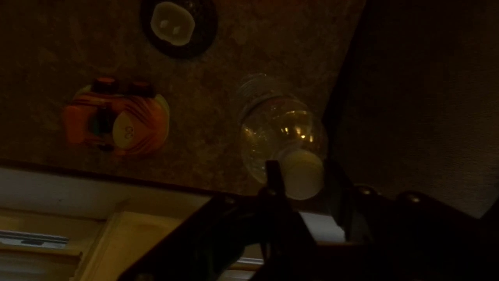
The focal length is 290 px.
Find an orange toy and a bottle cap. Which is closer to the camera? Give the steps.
Orange toy: at (117, 122), depth ≈ 34.2 cm
Bottle cap: at (302, 169), depth ≈ 16.0 cm
Depths: 16.0 < 34.2
Answer: bottle cap
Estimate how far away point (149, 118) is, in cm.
35.8
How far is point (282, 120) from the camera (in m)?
0.192
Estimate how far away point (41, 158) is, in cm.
41.9
